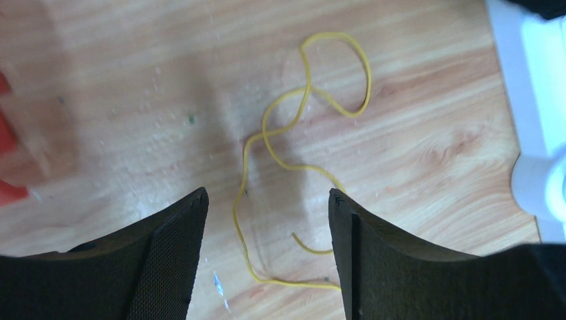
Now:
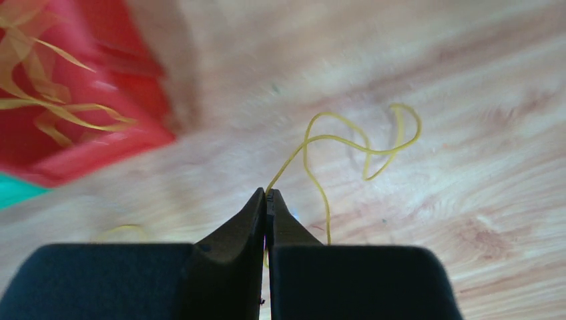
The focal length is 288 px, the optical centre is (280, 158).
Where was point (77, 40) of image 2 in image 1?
out of view
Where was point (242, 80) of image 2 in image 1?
[141, 105]
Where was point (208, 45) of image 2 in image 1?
[86, 51]
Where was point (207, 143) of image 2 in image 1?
[83, 194]
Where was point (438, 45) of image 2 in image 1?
[380, 79]
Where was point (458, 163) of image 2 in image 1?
[400, 206]
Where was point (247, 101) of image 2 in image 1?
[148, 135]
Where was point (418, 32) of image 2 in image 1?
[360, 63]
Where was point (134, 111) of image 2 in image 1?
out of view
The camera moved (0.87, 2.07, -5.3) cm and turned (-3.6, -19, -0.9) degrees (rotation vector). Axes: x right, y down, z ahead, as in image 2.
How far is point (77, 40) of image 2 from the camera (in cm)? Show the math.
Match in image 1: out of view, so can't triangulate
Depth by eye ≈ 15.7 cm
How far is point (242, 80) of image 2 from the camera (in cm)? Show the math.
Match in image 1: (141, 105)
Lens distortion: small
With the camera's turn undone = (141, 105) rotated by (3.6, 19, 0.9) degrees = (246, 91)
Parallax in y = 91 - 80 = 11 px
Pixels from centre = 91 - 158 = -67 px
Depth = (focal length × move down - pixels from centre × move ahead) / parallax = (288 × 2.07 - (-67) × (-5.3)) / 11 = (596.16 - 355.1) / 11 = 241.06 / 11 = 21.9 cm
